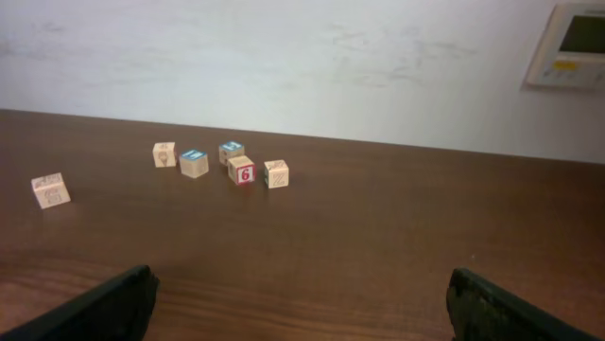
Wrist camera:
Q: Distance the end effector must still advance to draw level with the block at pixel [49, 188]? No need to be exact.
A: About 0.26 m
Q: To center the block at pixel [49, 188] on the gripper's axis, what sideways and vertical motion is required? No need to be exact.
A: 0.31 m to the left, then 0.11 m down
